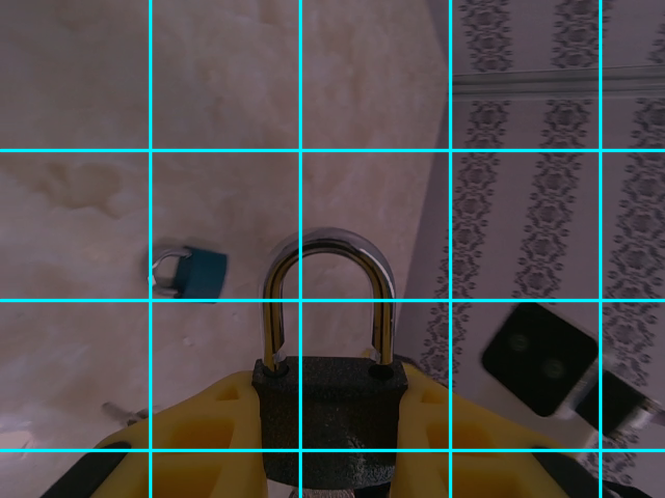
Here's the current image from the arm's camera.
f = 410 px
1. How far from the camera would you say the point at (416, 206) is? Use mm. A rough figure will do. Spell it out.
Seven hundred five millimetres.
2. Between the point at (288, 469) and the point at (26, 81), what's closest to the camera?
The point at (288, 469).
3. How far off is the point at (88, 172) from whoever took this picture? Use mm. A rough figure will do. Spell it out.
Two hundred thirteen millimetres.
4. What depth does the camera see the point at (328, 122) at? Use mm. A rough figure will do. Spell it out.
Four hundred fourteen millimetres.
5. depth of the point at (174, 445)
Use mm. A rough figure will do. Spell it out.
Sixty-nine millimetres.
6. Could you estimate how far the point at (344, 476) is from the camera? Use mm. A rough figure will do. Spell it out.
Eighty millimetres.
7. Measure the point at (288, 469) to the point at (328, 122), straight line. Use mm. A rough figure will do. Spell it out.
Three hundred seventy-six millimetres.
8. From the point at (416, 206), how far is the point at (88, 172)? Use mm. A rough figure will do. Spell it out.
Five hundred sixty-eight millimetres.
